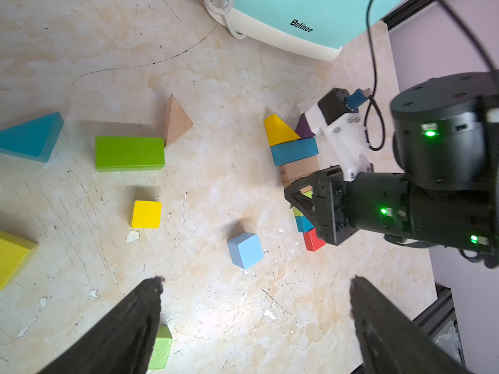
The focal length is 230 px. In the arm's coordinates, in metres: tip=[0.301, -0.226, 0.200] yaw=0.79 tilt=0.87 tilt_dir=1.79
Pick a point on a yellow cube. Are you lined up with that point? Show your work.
Yellow cube: at (145, 213)
Going straight down, the gripper lands at: (162, 248)
Error right in the image: about -0.024 m
Error up in the image: about 0.034 m
Image right, in the arm's axes = (cos(yaw), sin(yaw)) = (cos(0.79), sin(0.79)) = (0.704, 0.710)
Image up, in the arm's axes = (-sin(yaw), cos(yaw)) = (-0.710, 0.704)
Move = error right * image right + error up * image up = -0.024 * (0.704, 0.710) + 0.034 * (-0.710, 0.704) = (-0.041, 0.007) m
New position = tip + move = (0.301, -0.226) + (-0.041, 0.007) = (0.260, -0.219) m
Length of the move = sqrt((-0.041)^2 + 0.007^2) = 0.042 m
Lined up (within 0.02 m)? 0.042 >= 0.02, so no
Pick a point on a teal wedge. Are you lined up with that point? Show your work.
Teal wedge: at (20, 139)
Going straight down, the gripper lands at: (162, 248)
Error right in the image: about -0.121 m
Error up in the image: about 0.088 m
Image right, in the arm's axes = (cos(yaw), sin(yaw)) = (cos(0.79), sin(0.79)) = (0.704, 0.710)
Image up, in the arm's axes = (-sin(yaw), cos(yaw)) = (-0.710, 0.704)
Move = error right * image right + error up * image up = -0.121 * (0.704, 0.710) + 0.088 * (-0.710, 0.704) = (-0.148, -0.024) m
New position = tip + move = (0.301, -0.226) + (-0.148, -0.024) = (0.153, -0.250) m
Length of the move = sqrt((-0.148)^2 + (-0.024)^2) = 0.150 m
Lined up (within 0.02 m)? 0.150 >= 0.02, so no
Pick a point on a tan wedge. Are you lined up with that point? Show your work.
Tan wedge: at (175, 122)
Going straight down, the gripper lands at: (162, 248)
Error right in the image: about -0.002 m
Error up in the image: about 0.127 m
Image right, in the arm's axes = (cos(yaw), sin(yaw)) = (cos(0.79), sin(0.79)) = (0.704, 0.710)
Image up, in the arm's axes = (-sin(yaw), cos(yaw)) = (-0.710, 0.704)
Move = error right * image right + error up * image up = -0.002 * (0.704, 0.710) + 0.127 * (-0.710, 0.704) = (-0.092, 0.088) m
New position = tip + move = (0.301, -0.226) + (-0.092, 0.088) = (0.209, -0.138) m
Length of the move = sqrt((-0.092)^2 + 0.088^2) = 0.127 m
Lined up (within 0.02 m)? 0.127 >= 0.02, so no
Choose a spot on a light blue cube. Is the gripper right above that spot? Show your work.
Light blue cube: at (245, 249)
Going straight down, the gripper lands at: (162, 248)
Error right in the image: about 0.089 m
Error up in the image: about -0.005 m
Image right, in the arm's axes = (cos(yaw), sin(yaw)) = (cos(0.79), sin(0.79)) = (0.704, 0.710)
Image up, in the arm's axes = (-sin(yaw), cos(yaw)) = (-0.710, 0.704)
Move = error right * image right + error up * image up = 0.089 * (0.704, 0.710) + (-0.005) * (-0.710, 0.704) = (0.066, 0.060) m
New position = tip + move = (0.301, -0.226) + (0.066, 0.060) = (0.367, -0.166) m
Length of the move = sqrt(0.066^2 + 0.060^2) = 0.089 m
Lined up (within 0.02 m)? 0.089 >= 0.02, so no
